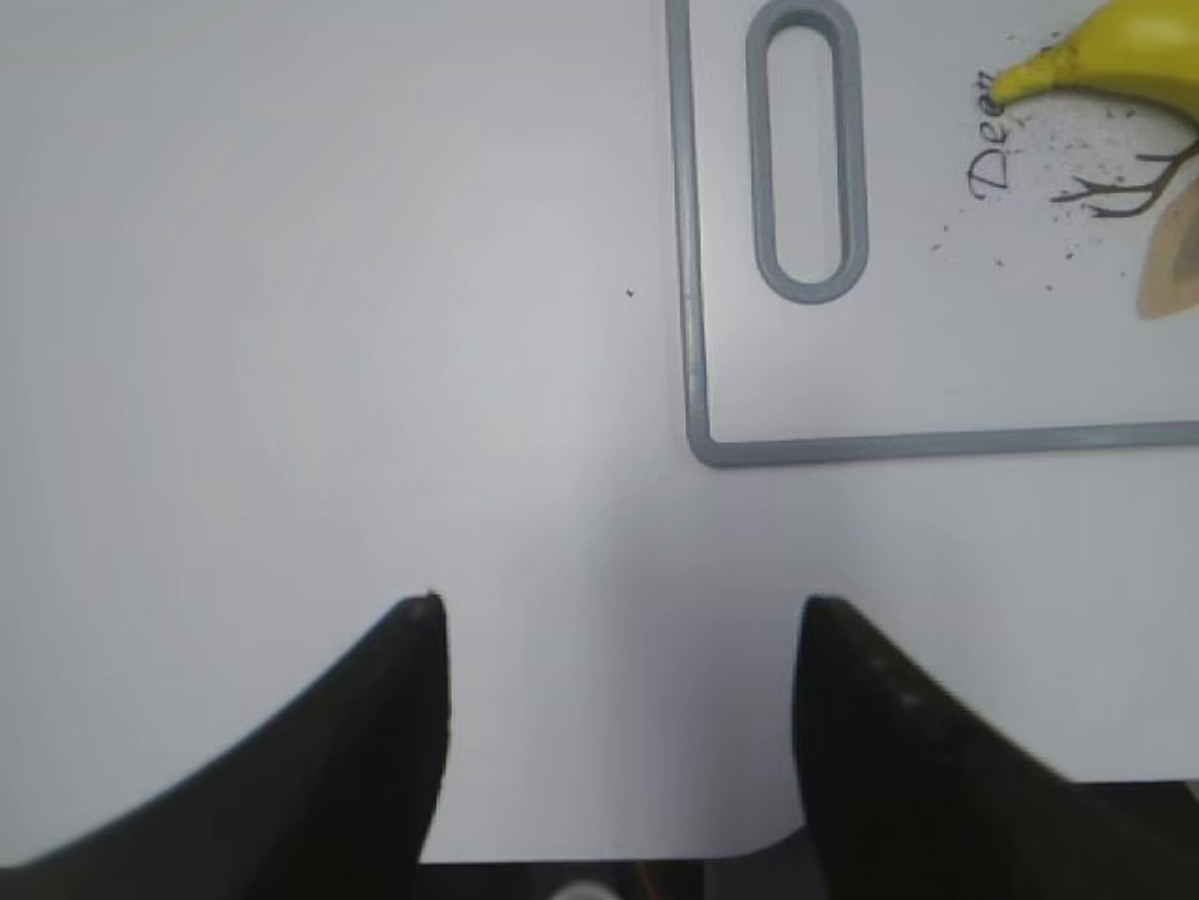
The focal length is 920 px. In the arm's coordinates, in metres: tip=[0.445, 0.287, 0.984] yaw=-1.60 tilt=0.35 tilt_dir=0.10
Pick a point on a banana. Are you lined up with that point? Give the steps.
Banana: at (1134, 47)
Where the gripper would land: (639, 501)
Offset right in the picture ≈ 0.160 m
Offset up in the picture ≈ 0.154 m
Picture right, in the arm's axes = (cos(yaw), sin(yaw)) = (cos(-1.60), sin(-1.60)) = (-0.029, -1.000)
Picture up, in the arm's axes = (-sin(yaw), cos(yaw)) = (1.000, -0.029)
Move = offset right × picture right + offset up × picture up = 0.160 × (-0.029, -1.000) + 0.154 × (1.000, -0.029) = (0.149, -0.164) m
New position = tip + move = (0.445, 0.287) + (0.149, -0.164) = (0.594, 0.123) m
Length of the move = √(0.149² + (-0.164)²) = 0.222 m
Lined up (within 0.02 m)? 0.222 ≥ 0.02, so no
